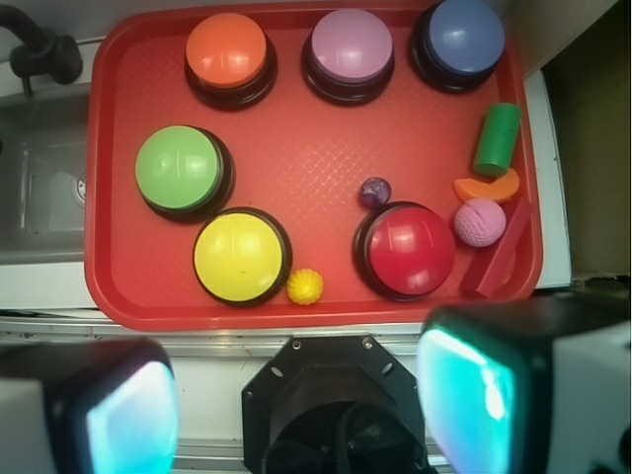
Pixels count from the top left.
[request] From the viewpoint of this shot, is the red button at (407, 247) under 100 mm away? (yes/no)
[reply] No.
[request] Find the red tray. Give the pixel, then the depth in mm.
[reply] (296, 149), 306 mm
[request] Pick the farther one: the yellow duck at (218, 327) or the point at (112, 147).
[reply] I don't see the yellow duck anywhere in the frame.
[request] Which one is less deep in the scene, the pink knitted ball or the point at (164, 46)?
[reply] The pink knitted ball.
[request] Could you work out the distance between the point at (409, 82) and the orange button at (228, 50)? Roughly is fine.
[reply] About 171 mm.
